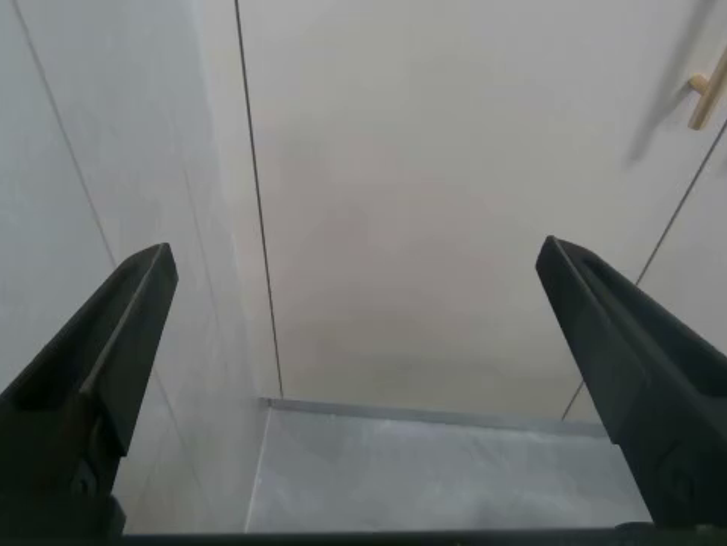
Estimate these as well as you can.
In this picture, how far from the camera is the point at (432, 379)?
around 68.6 centimetres
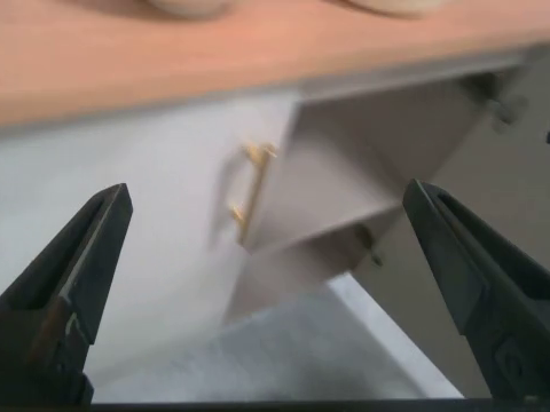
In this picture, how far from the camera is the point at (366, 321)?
around 97.8 centimetres
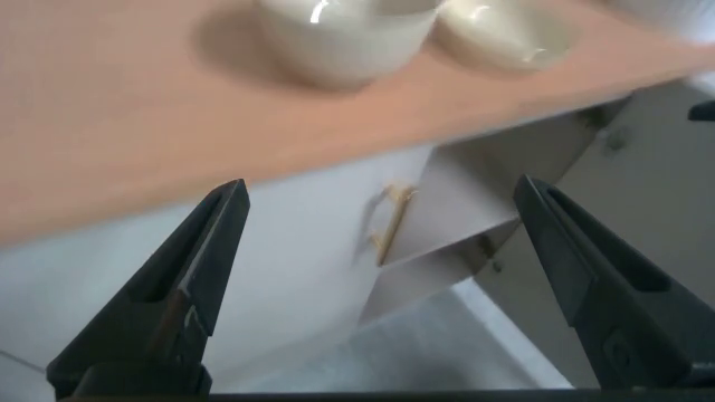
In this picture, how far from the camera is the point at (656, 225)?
around 51.8 centimetres
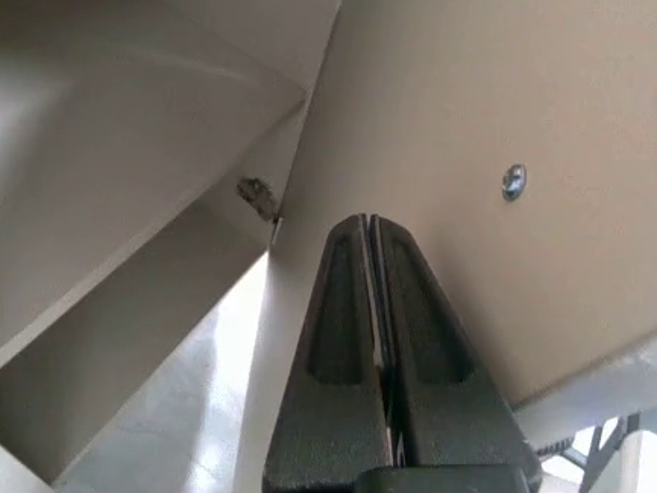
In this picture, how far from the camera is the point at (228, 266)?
around 66.6 centimetres
